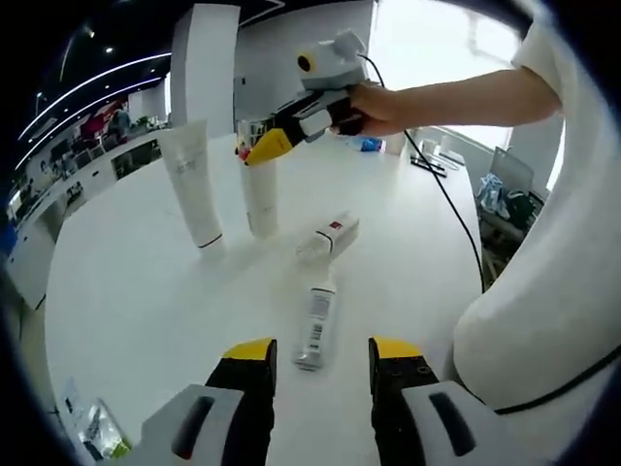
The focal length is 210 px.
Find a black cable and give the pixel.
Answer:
(441, 185)

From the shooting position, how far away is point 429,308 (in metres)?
0.233

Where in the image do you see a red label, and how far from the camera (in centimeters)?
(335,226), 29.8 centimeters

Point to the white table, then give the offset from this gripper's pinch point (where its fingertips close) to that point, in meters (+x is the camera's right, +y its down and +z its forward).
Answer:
(146, 291), offset (-0.243, 0.013, 0.083)

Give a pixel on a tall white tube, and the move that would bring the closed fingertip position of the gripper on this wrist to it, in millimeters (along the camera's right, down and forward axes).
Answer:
(199, 184), offset (-136, -121, 75)

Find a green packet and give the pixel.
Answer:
[92,427]

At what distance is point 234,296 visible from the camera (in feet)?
0.746

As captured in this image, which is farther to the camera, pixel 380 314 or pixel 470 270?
pixel 470 270

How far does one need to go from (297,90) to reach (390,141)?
2231 millimetres

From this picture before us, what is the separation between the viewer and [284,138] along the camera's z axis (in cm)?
18.4

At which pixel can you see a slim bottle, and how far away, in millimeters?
(315, 325), 183 millimeters

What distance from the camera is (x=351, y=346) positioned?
0.639 ft

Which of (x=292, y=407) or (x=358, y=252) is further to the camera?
(x=358, y=252)

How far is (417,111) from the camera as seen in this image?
0.633 ft

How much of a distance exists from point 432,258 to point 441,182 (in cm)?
46.7

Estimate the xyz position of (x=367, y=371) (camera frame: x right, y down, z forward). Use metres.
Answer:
(0.047, 0.125, 0.174)

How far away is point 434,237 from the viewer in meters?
0.350

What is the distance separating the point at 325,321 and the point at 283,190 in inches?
12.65

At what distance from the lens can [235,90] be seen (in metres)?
2.422

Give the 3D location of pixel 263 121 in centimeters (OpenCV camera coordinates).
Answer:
(-6.0, -13.2, 18.2)

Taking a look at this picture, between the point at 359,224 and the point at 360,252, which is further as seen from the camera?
the point at 359,224

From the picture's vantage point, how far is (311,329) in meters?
0.180

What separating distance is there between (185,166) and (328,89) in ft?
0.601
